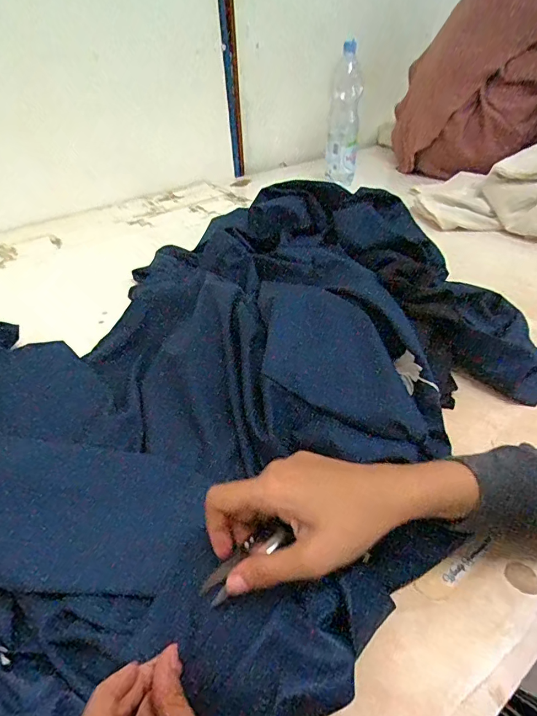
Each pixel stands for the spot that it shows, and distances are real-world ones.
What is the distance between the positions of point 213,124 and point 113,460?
107.7 cm

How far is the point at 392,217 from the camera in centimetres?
69.3

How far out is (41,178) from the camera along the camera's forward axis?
3.774 feet

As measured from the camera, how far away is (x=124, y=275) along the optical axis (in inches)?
32.42

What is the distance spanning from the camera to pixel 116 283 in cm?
80.5

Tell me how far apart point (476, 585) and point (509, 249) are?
0.720 metres

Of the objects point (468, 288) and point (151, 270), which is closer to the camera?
point (468, 288)

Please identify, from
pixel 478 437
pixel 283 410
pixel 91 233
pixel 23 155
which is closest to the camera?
pixel 283 410

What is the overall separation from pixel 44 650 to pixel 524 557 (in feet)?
1.257

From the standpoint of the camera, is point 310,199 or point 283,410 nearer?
point 283,410

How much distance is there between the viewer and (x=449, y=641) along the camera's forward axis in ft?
1.047

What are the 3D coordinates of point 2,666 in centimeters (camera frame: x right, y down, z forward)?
(-18.8, 21.8, 30.0)

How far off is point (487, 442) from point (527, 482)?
13.0 cm

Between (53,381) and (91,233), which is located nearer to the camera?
(53,381)

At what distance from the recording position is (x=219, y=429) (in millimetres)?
432

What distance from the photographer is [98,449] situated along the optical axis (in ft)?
1.382

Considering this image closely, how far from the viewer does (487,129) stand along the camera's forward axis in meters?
1.311

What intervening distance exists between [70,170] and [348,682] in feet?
4.295

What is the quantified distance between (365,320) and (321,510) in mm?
249

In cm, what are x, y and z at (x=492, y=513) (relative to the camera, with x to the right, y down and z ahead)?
(19.2, 13.3, 36.4)

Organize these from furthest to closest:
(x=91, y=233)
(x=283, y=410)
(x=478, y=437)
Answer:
1. (x=91, y=233)
2. (x=478, y=437)
3. (x=283, y=410)

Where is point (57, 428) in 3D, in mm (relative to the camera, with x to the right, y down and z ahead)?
(-218, 73, 438)

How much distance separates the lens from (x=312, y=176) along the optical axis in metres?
1.396
